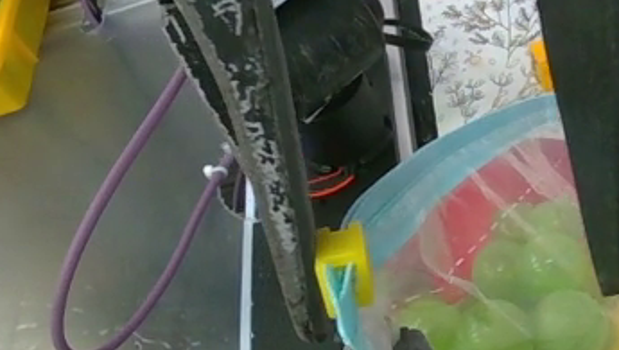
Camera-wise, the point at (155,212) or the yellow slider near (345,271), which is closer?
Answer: That would be the yellow slider near (345,271).
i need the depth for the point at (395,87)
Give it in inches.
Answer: Close to 23.1 inches.
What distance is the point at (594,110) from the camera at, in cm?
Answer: Roughly 12.6 centimeters from the viewpoint.
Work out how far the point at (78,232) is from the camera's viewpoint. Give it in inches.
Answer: About 24.5 inches from the camera.
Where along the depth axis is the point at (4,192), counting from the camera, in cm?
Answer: 69.1 centimeters, roughly.
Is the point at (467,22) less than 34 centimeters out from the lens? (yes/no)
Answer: no
